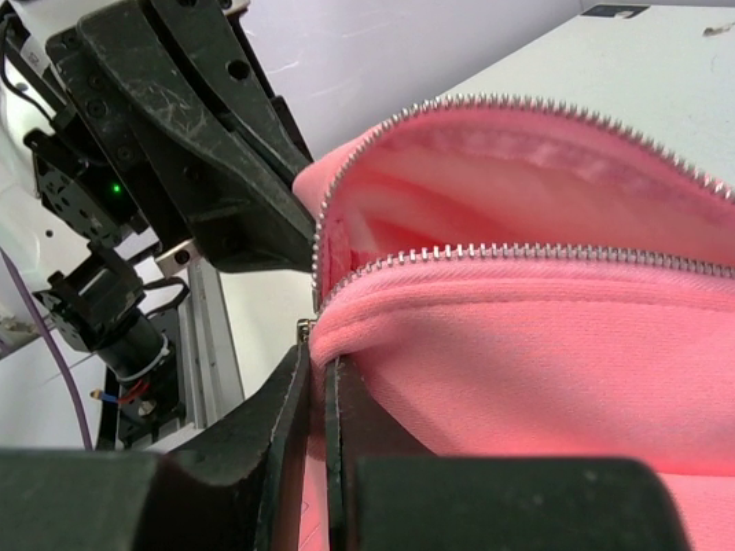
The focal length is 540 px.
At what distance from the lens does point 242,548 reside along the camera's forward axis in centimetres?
6.2

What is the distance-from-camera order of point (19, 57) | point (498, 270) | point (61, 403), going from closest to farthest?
point (498, 270), point (19, 57), point (61, 403)

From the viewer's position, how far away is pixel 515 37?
0.882 m

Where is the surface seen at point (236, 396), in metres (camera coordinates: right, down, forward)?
(-0.121, 0.112, 0.487)

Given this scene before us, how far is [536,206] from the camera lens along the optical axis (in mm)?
144

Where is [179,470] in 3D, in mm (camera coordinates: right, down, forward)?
(-14, 15, 39)

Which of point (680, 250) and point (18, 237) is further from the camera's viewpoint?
point (18, 237)

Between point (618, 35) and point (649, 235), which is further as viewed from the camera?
point (618, 35)

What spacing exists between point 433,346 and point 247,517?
0.246 ft

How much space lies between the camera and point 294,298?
0.568 m

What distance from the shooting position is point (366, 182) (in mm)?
148

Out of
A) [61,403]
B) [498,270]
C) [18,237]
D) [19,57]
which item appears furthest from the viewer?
[61,403]

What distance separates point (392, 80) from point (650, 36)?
0.350 m

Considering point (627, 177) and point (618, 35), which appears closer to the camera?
point (627, 177)

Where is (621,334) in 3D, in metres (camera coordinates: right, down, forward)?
(0.061, 0.014, 0.130)

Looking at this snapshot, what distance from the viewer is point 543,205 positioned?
0.143m

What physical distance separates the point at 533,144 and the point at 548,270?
0.031m

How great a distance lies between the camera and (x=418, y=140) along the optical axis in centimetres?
13.7

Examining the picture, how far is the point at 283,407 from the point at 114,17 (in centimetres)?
16.0

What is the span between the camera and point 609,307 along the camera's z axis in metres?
0.129

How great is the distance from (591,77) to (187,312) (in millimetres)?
572

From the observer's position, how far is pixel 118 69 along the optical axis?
0.180 metres

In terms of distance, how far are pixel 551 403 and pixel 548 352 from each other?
0.54 inches
